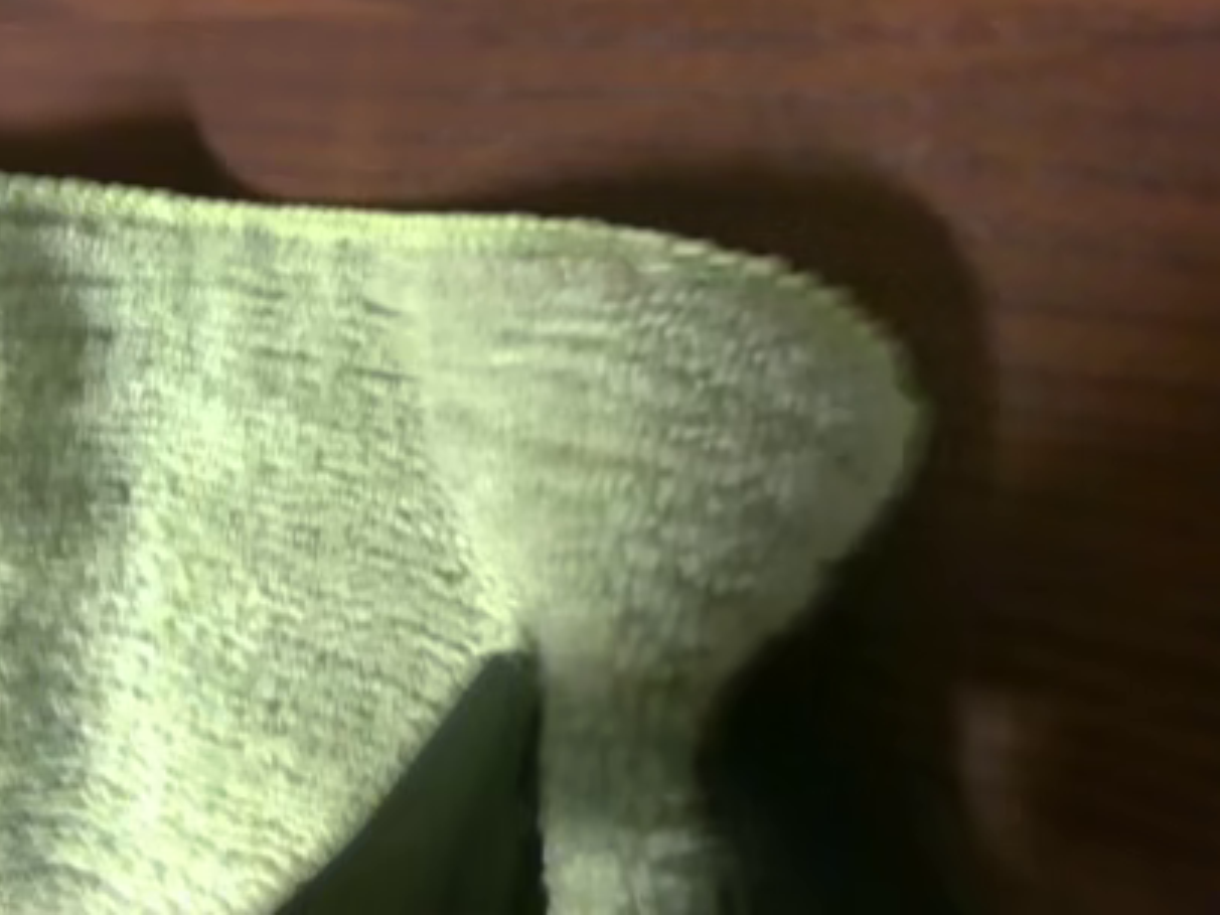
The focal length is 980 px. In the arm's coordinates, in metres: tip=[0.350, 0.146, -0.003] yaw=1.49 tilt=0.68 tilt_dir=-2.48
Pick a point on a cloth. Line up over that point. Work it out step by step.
Cloth: pixel (140, 472)
Going straight down, the gripper lands at: (602, 726)
Gap right in the image ~ -0.080 m
Gap up in the image ~ 0.023 m
Image right, in the arm's axes = (cos(yaw), sin(yaw)) = (cos(1.49), sin(1.49)) = (0.081, 0.997)
Image up, in the arm's axes = (-sin(yaw), cos(yaw)) = (-0.997, 0.081)
Move = gap right * image right + gap up * image up = -0.080 * (0.081, 0.997) + 0.023 * (-0.997, 0.081) = (-0.029, -0.078) m
New position = tip + move = (0.350, 0.146) + (-0.029, -0.078) = (0.321, 0.068) m
Length of the move = sqrt((-0.029)**2 + (-0.078)**2) = 0.083 m
Lined up before moving (within 0.02 m)? 0.083 >= 0.02, so no
